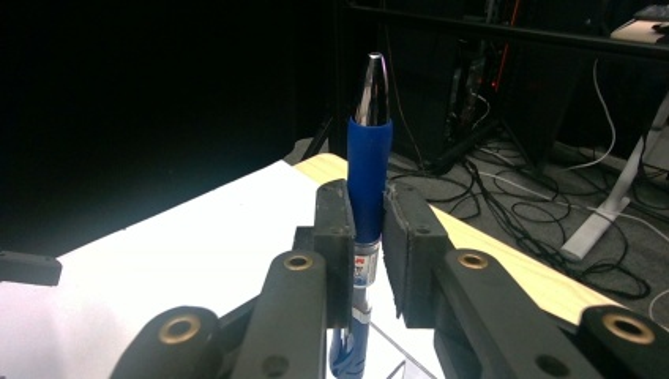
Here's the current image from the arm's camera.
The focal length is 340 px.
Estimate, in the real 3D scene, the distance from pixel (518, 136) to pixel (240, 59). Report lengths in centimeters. 152.8 centimeters
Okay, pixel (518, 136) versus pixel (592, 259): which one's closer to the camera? pixel (592, 259)
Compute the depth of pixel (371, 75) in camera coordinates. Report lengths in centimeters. 8.2 centimeters
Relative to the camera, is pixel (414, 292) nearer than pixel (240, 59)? yes
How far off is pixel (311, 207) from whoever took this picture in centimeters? 46.6 centimeters
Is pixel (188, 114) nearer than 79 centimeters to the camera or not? yes
